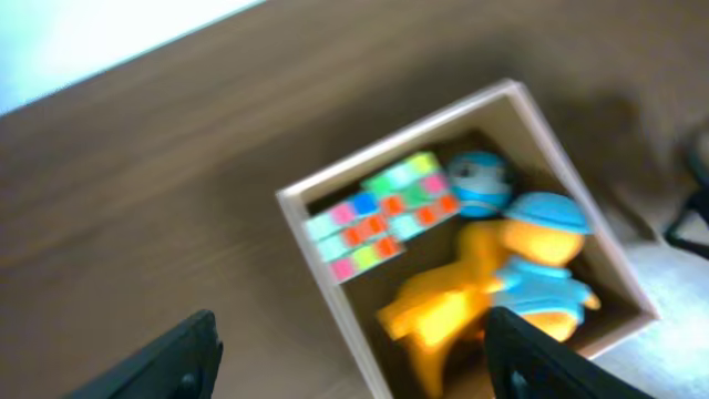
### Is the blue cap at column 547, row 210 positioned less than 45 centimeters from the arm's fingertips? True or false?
True.

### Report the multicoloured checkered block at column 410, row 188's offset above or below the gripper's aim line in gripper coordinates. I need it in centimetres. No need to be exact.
Down: 5 centimeters.

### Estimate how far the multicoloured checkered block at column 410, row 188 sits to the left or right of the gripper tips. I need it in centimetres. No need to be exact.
Right: 4 centimeters.

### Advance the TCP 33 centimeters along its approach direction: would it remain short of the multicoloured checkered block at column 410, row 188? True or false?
False.

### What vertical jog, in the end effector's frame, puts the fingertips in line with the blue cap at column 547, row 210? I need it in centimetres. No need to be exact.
Down: 4 centimeters.

